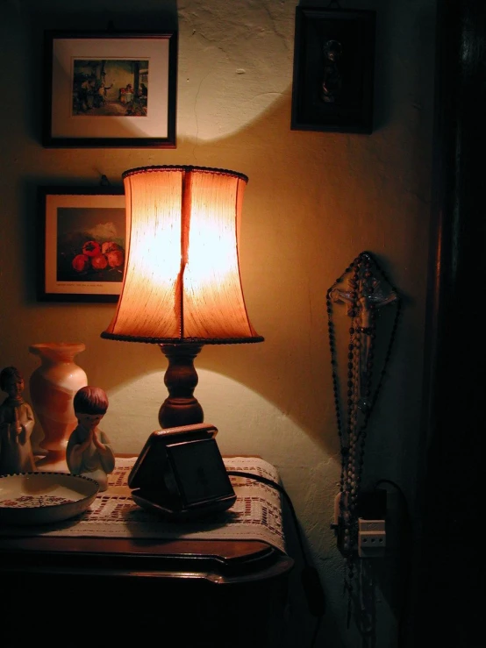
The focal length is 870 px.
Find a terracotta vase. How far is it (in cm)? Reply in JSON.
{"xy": [55, 398], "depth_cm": 123.6}
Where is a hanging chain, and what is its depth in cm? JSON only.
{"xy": [358, 386], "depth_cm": 137.5}
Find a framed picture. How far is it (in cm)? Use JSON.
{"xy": [109, 90], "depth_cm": 137.8}
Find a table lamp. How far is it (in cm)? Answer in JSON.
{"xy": [182, 273], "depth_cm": 116.2}
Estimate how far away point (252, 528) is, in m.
1.078
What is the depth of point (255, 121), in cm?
138.0
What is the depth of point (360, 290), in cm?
136.2
